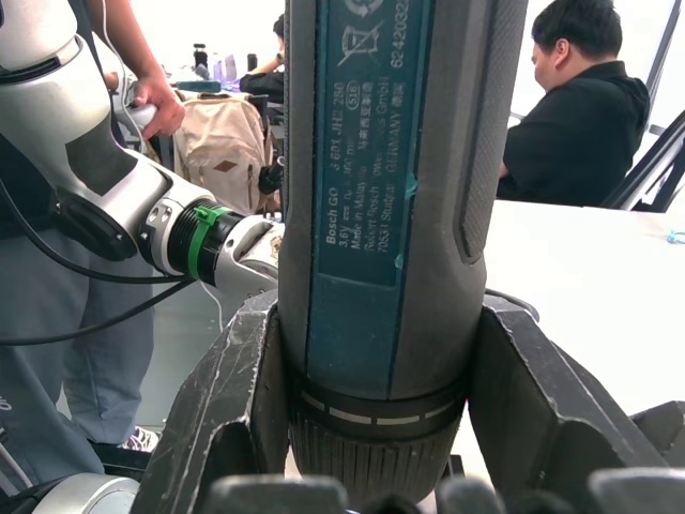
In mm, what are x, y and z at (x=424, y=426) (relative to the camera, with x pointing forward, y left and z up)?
(76, -14, -31)

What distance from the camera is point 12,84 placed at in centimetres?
22.1

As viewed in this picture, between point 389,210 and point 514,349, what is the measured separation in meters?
0.029

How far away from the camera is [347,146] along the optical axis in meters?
0.060

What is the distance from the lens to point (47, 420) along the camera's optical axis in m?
0.675

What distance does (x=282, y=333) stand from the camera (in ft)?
0.251

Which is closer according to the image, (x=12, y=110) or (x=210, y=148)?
(x=12, y=110)

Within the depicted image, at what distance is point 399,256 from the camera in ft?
0.204

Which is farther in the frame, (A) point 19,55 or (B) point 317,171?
(A) point 19,55

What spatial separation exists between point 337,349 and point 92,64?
272 mm

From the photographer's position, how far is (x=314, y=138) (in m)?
0.062

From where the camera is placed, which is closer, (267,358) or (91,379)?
(267,358)

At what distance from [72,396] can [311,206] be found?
100.1cm

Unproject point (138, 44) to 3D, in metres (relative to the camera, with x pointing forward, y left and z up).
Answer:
(0.705, 0.352, 0.357)

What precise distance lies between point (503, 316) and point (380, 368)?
0.023m

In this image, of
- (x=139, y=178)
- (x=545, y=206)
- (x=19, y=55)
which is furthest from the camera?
(x=545, y=206)

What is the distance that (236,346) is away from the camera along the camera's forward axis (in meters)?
0.067

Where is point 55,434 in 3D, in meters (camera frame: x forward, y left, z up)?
(0.694, 0.484, -0.295)

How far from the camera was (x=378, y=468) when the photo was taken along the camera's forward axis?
80mm

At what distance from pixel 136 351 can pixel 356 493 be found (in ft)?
2.918

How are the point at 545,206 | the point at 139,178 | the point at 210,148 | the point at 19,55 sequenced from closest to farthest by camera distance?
the point at 19,55 → the point at 139,178 → the point at 545,206 → the point at 210,148

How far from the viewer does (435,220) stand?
0.061m
